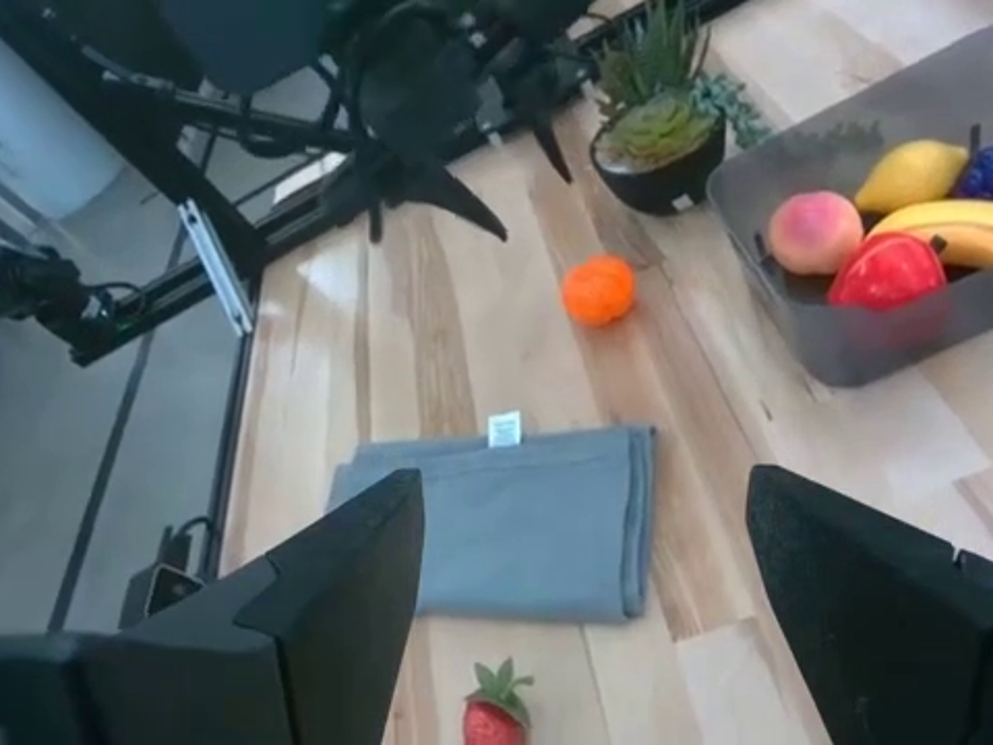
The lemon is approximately 3.7 centimetres in width.
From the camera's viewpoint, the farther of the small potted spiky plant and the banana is the small potted spiky plant.
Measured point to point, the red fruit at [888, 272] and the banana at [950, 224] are 5.7 centimetres apart.
